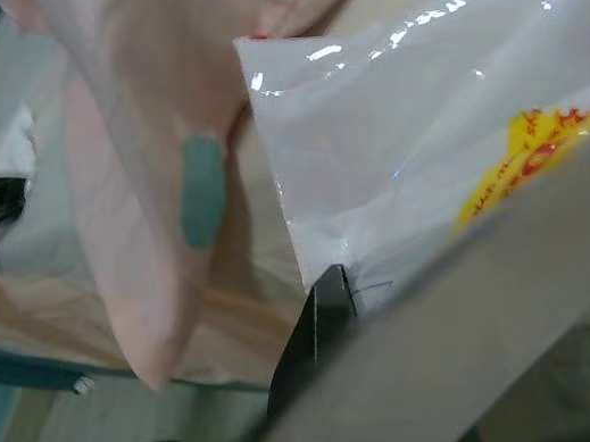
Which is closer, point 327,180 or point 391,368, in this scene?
point 391,368

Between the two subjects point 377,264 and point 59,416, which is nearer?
point 377,264

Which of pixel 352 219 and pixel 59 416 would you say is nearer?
pixel 352 219

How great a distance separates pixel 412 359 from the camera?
0.077 m

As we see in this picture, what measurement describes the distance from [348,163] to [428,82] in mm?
26

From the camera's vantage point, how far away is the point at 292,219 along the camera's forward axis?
4.67 inches

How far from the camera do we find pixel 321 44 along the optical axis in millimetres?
117

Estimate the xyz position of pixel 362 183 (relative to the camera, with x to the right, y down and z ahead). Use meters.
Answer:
(0.016, -0.009, 0.112)

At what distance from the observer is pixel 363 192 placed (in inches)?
4.40

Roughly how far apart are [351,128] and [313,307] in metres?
0.046

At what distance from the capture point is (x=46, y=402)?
95.0 centimetres

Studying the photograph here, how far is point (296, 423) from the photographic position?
0.070 m

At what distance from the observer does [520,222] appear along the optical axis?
0.099 metres

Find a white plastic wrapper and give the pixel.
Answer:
[459,169]

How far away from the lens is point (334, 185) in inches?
4.50

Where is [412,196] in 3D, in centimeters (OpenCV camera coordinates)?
(2.7, -0.6, 10.5)

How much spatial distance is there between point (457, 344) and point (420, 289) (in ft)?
0.047

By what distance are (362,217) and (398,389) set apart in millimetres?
47
